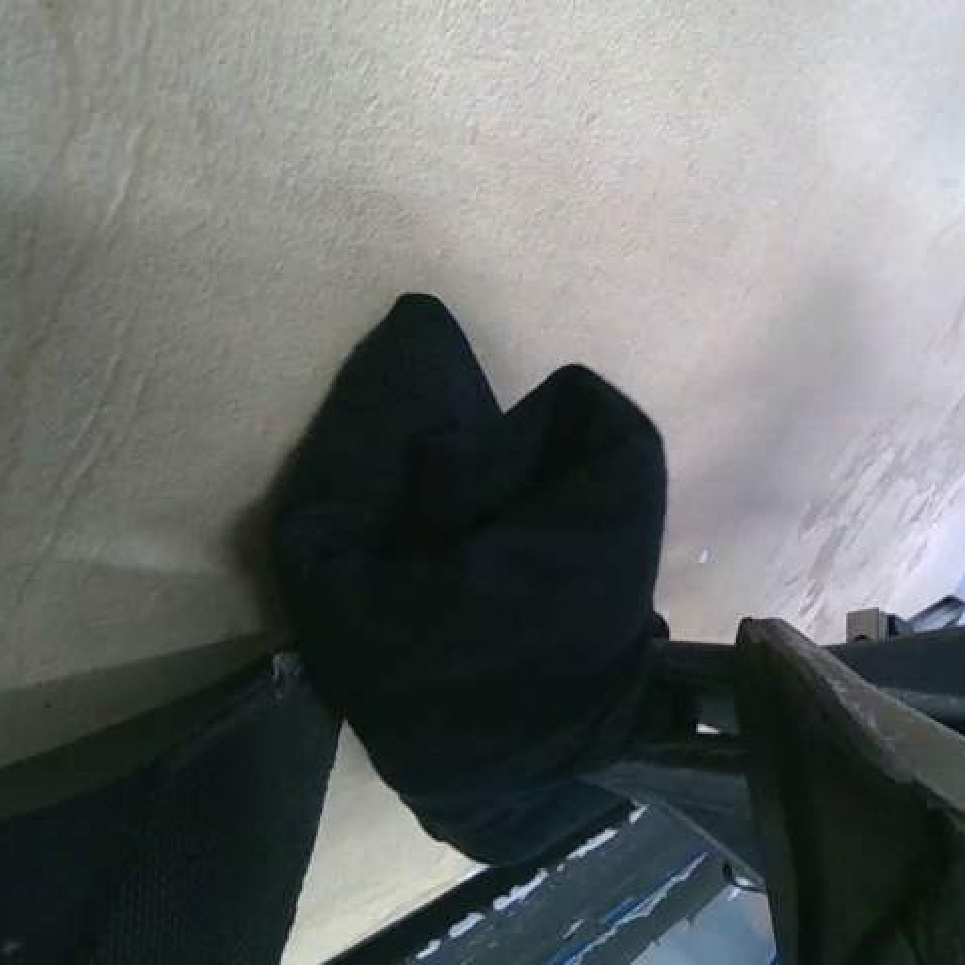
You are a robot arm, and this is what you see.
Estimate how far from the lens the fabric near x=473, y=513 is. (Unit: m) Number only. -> 0.128
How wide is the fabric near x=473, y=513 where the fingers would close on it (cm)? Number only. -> 6.9
